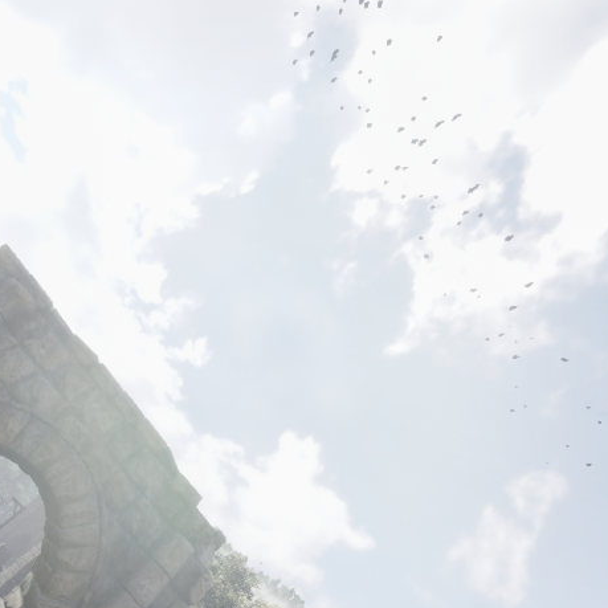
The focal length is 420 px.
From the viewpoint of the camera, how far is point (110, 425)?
25.6ft

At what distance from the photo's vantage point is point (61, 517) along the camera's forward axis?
677 centimetres

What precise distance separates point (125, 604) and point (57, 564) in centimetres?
133

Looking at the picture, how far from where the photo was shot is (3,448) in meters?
6.92

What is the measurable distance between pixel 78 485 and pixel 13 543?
54412mm

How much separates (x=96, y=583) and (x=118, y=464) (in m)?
2.00

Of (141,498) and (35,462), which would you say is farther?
(141,498)

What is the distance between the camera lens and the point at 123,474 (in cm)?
763

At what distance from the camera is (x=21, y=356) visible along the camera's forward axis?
737cm

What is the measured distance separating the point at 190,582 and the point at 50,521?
3119 mm

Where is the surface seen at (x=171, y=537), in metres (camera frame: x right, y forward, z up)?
(-2.61, 7.61, -4.52)

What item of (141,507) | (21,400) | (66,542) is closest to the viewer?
(66,542)

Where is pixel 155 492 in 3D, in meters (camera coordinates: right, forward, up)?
(-2.98, 7.85, -3.74)

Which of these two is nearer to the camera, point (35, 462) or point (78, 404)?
point (35, 462)

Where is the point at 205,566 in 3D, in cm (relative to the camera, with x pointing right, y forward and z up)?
(-204, 798, -534)

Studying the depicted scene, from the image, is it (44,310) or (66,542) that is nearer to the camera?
(66,542)

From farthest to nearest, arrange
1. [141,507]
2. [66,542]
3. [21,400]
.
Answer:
[141,507] > [21,400] > [66,542]

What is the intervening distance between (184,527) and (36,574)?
297 centimetres

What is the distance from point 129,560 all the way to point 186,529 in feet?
3.82

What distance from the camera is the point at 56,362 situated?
25.2ft

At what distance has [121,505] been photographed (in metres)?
7.41

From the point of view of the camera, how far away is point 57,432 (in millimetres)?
7224

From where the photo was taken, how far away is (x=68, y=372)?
304 inches
